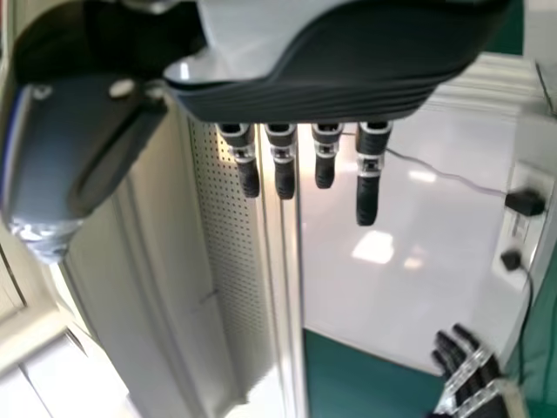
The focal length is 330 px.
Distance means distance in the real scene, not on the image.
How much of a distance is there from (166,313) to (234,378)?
0.513m

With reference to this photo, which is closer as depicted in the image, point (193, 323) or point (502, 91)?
point (502, 91)

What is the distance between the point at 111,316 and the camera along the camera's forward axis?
69.2cm

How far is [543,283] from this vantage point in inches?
17.55

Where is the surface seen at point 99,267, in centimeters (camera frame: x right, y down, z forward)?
(-44.5, 13.2, 65.8)

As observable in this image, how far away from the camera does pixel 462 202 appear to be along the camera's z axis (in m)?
0.579

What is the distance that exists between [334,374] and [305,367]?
0.104 m

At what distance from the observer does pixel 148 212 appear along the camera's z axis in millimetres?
773

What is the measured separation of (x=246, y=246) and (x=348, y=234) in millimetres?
302

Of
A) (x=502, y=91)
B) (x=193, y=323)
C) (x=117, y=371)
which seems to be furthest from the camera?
(x=193, y=323)

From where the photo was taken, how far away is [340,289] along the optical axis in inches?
31.74

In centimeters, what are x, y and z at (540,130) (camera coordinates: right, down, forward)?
(38.2, -12.4, 42.3)

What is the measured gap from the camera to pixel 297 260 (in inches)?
32.56

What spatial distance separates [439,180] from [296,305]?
1.659 ft

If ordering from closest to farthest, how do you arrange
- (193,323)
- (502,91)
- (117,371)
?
1. (502,91)
2. (117,371)
3. (193,323)

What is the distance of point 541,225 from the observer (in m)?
0.437

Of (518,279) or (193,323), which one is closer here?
(518,279)

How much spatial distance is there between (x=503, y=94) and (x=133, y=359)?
40.25 inches

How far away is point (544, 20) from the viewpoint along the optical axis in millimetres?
355

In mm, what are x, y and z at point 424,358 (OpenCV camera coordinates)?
(316, 370, 735)

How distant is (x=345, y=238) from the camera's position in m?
0.752

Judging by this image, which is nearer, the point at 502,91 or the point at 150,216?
the point at 502,91

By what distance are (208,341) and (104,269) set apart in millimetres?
495
